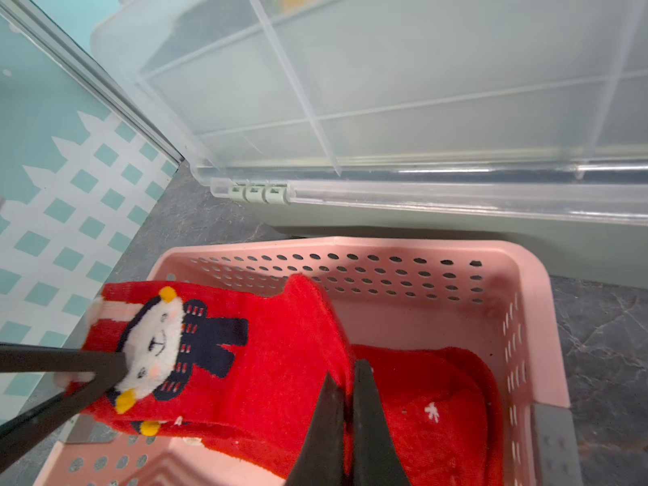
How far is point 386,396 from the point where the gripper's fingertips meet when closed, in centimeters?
8.3

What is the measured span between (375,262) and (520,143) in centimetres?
10.3

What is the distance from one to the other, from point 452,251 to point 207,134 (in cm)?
18.0

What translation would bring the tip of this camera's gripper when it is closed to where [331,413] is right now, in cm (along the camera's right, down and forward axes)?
(-0.5, -0.6, -2.2)

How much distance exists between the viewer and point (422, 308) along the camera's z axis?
213mm

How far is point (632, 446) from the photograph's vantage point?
0.437 feet

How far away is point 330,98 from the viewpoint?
0.432 feet

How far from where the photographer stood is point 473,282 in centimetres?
16.1

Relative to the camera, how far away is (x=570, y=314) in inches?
6.67

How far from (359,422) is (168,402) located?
0.17m

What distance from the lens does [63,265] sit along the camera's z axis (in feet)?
1.65

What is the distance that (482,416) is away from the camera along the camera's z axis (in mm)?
142

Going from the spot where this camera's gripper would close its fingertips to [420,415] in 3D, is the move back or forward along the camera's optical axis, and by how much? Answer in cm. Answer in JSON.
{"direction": "forward", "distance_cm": 5.6}

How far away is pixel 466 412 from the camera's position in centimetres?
14.4

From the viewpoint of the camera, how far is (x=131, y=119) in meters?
0.56

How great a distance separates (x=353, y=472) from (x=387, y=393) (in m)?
0.11

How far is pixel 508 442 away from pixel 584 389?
2.25 inches

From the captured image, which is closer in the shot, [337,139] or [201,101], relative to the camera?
[337,139]

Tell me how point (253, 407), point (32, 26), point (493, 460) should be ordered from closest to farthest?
point (493, 460) → point (253, 407) → point (32, 26)

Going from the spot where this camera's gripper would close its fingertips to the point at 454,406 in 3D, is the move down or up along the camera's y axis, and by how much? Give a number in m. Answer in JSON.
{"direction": "down", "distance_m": 0.036}

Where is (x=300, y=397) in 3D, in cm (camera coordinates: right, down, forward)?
(-1.2, 7.5, 14.5)

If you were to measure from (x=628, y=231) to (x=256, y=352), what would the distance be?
0.21 metres

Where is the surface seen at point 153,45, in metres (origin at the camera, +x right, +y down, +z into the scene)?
(-0.096, -0.105, 0.158)

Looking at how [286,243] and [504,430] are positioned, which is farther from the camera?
[286,243]

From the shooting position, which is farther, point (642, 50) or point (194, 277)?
point (194, 277)

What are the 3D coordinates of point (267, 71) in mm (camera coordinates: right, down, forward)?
(-28, -80, 137)

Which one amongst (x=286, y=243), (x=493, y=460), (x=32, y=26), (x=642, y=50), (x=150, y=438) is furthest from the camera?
(x=32, y=26)
